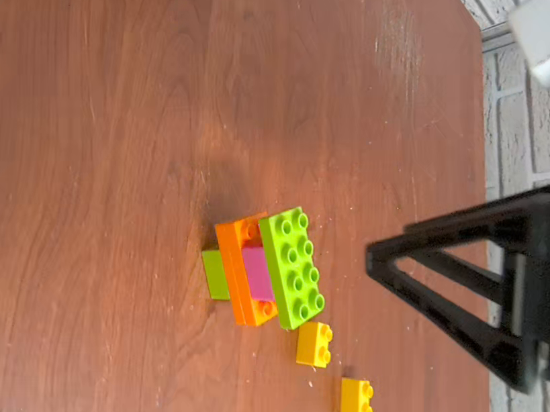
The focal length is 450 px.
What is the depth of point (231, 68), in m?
0.346
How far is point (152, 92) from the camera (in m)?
0.296
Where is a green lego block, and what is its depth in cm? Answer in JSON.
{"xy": [287, 247], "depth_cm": 27.2}
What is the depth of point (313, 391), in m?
0.378
